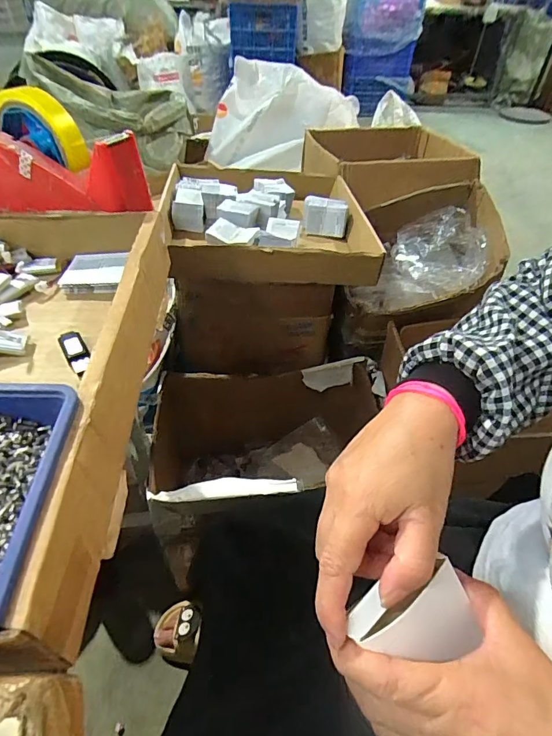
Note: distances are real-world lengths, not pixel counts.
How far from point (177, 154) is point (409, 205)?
74.0cm

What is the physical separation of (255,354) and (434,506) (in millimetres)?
683

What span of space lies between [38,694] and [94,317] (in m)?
0.272

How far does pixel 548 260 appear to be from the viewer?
1.055 ft

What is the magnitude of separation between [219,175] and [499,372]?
0.842 meters

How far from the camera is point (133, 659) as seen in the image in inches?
31.99

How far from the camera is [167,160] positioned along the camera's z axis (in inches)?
48.96

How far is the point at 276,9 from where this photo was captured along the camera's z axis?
215.4 centimetres

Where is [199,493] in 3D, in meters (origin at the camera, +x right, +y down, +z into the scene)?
(-0.118, 0.193, 0.657)

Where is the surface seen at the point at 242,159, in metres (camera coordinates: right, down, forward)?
(-0.107, -0.659, 1.349)

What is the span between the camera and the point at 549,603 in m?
0.262

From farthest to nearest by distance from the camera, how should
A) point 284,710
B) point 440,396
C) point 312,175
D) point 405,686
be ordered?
1. point 312,175
2. point 284,710
3. point 440,396
4. point 405,686

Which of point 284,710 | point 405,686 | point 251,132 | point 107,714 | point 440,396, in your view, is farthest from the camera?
point 251,132

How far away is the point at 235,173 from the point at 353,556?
885 millimetres

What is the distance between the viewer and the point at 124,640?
82.3cm

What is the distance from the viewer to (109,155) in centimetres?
37.0

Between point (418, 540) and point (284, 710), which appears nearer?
point (418, 540)

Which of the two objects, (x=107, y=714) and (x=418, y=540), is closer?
(x=418, y=540)

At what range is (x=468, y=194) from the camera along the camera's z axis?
2.915ft

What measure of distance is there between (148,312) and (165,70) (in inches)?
105.04

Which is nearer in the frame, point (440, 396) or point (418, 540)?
point (418, 540)

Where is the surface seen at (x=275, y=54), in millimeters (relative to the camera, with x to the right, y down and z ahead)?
(-2, -1715, 2333)

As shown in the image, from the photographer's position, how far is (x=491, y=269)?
2.550 ft
